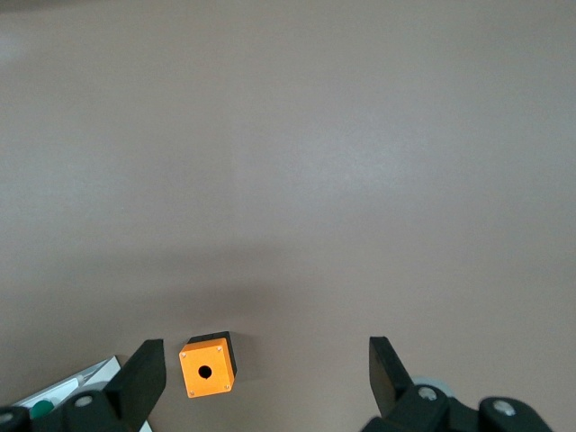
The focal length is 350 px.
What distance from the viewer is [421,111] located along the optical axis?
0.58 meters

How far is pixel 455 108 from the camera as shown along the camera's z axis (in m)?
0.58

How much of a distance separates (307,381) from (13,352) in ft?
1.76

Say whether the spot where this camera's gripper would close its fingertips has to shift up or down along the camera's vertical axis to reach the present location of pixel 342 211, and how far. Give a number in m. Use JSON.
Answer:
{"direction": "up", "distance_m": 0.071}

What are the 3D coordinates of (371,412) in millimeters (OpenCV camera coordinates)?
(146, 351, 622)

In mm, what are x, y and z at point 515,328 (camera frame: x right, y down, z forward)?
(394, 194, 603)

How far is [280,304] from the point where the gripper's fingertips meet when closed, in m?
0.46

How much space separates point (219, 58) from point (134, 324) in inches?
19.16

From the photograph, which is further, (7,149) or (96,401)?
(7,149)

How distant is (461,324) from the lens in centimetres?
60.6

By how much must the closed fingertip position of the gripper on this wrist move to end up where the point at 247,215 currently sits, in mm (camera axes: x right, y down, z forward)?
(-64, -63, 438)

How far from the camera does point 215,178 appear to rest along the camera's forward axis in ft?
1.96

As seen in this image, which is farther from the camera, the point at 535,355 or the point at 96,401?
the point at 535,355

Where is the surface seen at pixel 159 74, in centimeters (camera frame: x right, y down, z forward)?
(-22.1, -24.3, 58.7)

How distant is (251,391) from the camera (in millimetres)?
625

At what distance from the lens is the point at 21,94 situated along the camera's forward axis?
0.59 metres

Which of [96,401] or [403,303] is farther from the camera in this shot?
[403,303]

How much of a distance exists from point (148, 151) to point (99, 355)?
377mm

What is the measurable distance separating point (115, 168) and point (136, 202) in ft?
0.22

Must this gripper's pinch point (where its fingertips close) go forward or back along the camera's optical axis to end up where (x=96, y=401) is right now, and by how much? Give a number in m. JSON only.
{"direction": "back", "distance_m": 0.060}

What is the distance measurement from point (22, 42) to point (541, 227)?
939 mm

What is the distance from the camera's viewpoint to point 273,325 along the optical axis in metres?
0.61

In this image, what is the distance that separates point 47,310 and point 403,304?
25.05 inches

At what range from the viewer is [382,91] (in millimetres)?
580

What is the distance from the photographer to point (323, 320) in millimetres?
612
